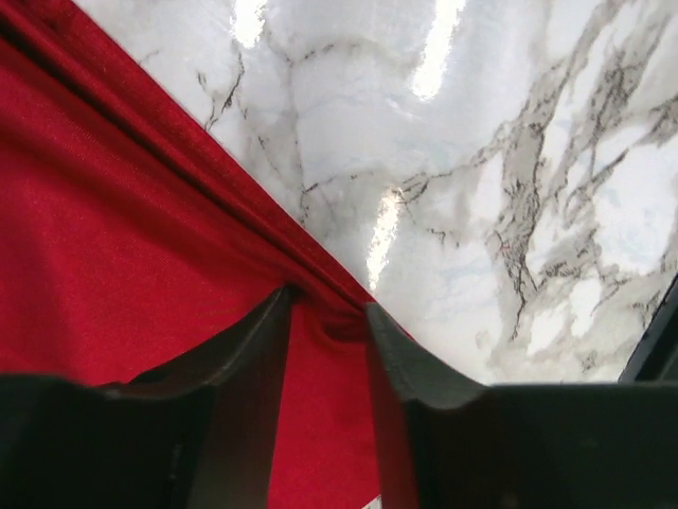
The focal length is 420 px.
the red cloth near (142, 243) offset left or right of the gripper (m): left by 0.06
